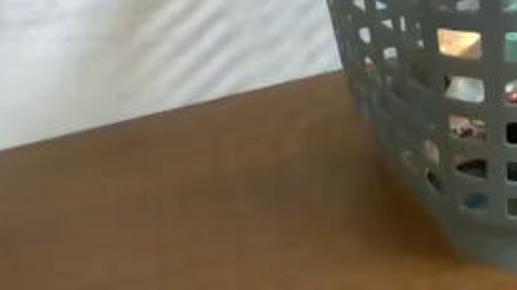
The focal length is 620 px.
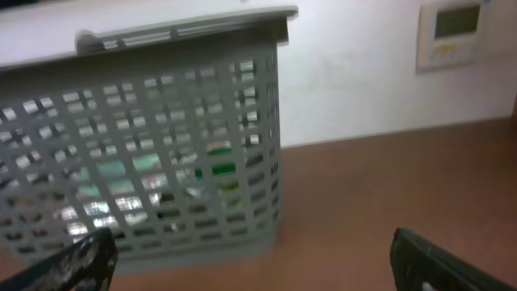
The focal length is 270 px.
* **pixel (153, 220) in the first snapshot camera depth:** 460 mm
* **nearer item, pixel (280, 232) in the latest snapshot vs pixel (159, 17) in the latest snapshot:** pixel (280, 232) in the latest snapshot
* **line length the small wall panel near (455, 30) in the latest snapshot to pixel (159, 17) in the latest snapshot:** 600 mm
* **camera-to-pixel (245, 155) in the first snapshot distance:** 520 mm
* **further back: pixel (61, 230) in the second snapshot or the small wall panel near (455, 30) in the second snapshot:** the small wall panel near (455, 30) in the second snapshot
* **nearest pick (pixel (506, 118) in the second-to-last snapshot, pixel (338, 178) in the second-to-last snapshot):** pixel (506, 118) in the second-to-last snapshot
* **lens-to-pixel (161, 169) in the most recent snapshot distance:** 271 mm
